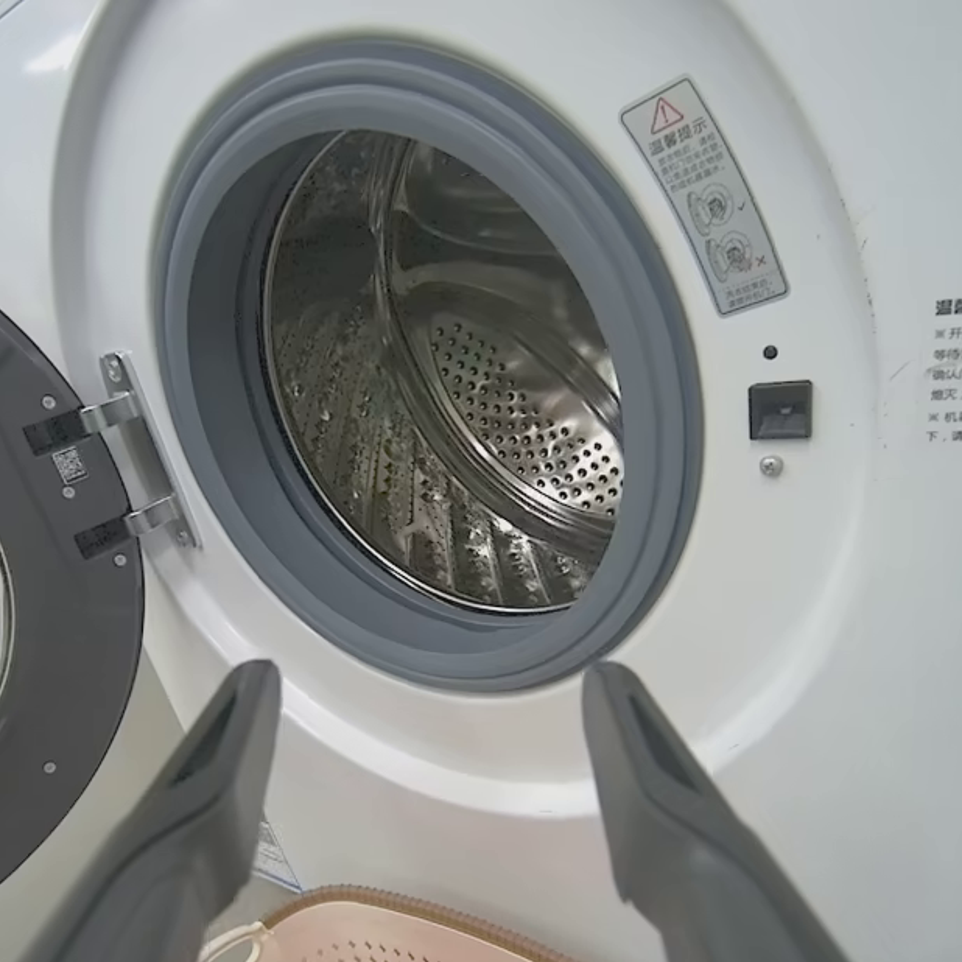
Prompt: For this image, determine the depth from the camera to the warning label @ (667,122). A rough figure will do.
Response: 27 centimetres

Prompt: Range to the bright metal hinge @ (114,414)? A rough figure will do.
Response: 50 centimetres

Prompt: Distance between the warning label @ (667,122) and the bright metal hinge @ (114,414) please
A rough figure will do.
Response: 38 centimetres

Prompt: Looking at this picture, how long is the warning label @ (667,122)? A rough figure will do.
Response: 8 centimetres

